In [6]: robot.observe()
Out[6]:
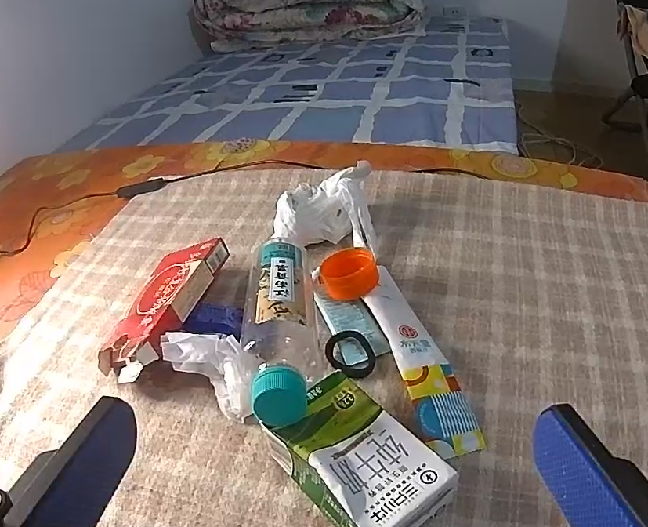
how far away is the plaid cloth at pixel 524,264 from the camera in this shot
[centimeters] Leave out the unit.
42.4
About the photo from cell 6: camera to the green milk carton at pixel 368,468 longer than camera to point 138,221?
No
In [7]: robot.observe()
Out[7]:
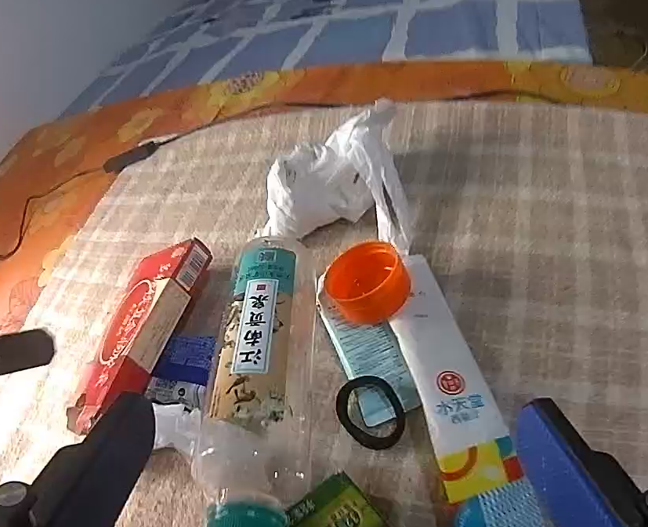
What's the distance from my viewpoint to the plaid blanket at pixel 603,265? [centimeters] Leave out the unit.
26.3
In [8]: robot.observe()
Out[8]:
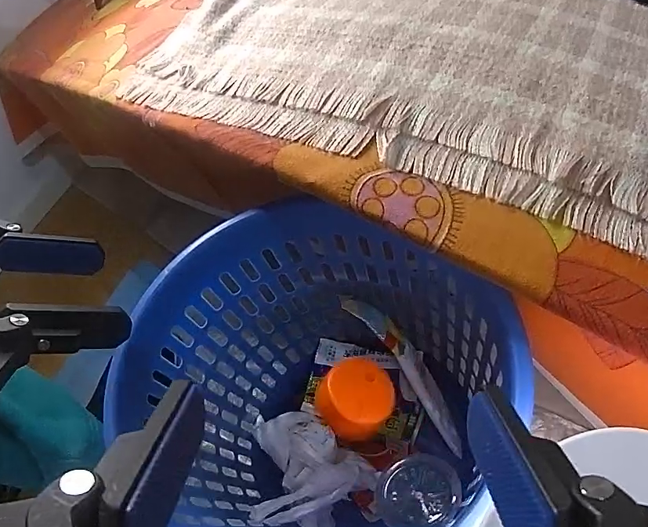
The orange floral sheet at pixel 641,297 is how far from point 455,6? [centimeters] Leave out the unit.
22.8
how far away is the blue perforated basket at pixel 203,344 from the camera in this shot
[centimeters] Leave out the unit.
35.6
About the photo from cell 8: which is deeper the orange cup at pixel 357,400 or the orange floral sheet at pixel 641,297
orange cup
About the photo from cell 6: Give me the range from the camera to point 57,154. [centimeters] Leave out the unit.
94.3
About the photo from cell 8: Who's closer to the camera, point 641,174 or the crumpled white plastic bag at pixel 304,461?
point 641,174
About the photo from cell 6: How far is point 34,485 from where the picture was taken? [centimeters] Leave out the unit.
7.1
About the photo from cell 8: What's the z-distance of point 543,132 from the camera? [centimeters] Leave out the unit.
22.2
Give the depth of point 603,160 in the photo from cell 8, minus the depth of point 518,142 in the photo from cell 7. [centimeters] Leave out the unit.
-14.4
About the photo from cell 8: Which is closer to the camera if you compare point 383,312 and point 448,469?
point 448,469
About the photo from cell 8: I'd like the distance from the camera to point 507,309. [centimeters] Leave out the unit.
23.7
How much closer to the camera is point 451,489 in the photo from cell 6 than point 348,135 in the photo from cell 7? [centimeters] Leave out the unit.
9.6
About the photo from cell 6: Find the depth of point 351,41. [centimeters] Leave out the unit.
130.3
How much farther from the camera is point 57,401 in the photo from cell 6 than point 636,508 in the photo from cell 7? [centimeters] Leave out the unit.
28.9
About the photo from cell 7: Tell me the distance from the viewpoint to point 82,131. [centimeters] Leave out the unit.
68.7
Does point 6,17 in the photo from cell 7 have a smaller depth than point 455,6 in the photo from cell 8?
No
